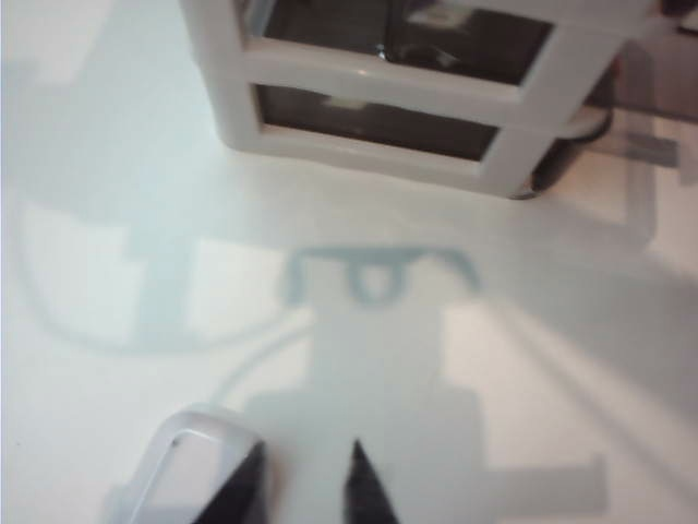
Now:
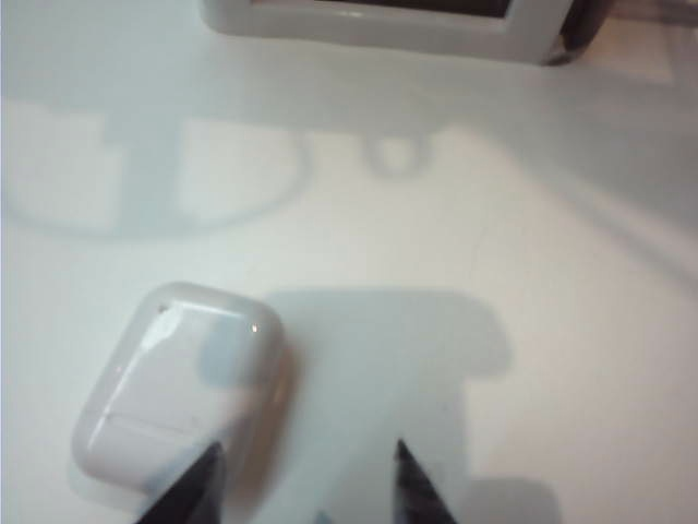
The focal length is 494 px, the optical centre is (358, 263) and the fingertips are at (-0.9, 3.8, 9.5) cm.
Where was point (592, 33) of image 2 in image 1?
[556, 178]
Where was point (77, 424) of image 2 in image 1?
out of view
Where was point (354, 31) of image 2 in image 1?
[351, 161]
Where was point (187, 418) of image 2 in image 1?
out of view
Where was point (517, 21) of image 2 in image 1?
[492, 166]
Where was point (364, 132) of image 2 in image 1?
[350, 257]
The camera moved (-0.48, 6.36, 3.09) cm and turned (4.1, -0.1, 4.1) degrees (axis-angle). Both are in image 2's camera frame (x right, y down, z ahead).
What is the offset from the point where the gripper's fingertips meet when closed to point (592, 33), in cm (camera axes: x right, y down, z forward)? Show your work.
Match in image 1: (556, 178)
Lens distortion: small
Corrected for the turn = (556, 178) rotated by (-4.1, 0.1, -4.1) degrees = (550, 200)
Parallax in y = 200 - 33 = 167 px
Pixels from centre = 200 - 263 = -63 px
Depth = (focal length * move down - pixels from centre * move ahead) / parallax = (494 * 6.36 - (-63) * 3.09) / 167 = (3141.84 - (-194.67)) / 167 = 3336.51 / 167 = 20.0 cm
Right of the camera = (x - centre x) * depth / focal length = (592 - 358) * 20.0 / 494 = 9.5 cm
Down from the camera = (y - centre y) * depth / focal length = (33 - 263) * 20.0 / 494 = -9.3 cm
Offset = (right, down, depth) - fingertips = (9.5, -9.3, 20.0) - (-0.9, 3.8, 9.5) = (10.4, -13.1, 10.5) cm
Would closing now pinch that exact spot? no
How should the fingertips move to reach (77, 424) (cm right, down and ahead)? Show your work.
Match in image 1: out of view, so can't triangulate
Estimated depth ≈ 12.6 cm
Right of the camera = (x - centre x) * depth / focal length = (77 - 358) * 12.6 / 494 = -7.2 cm
Down from the camera = (y - centre y) * depth / focal length = (424 - 263) * 12.6 / 494 = 4.1 cm
Offset = (right, down, depth) - fingertips = (-7.2, 4.1, 12.6) - (-0.9, 3.8, 9.5) = (-6.3, 0.3, 3.1) cm
Would closing now pinch that exact spot? no
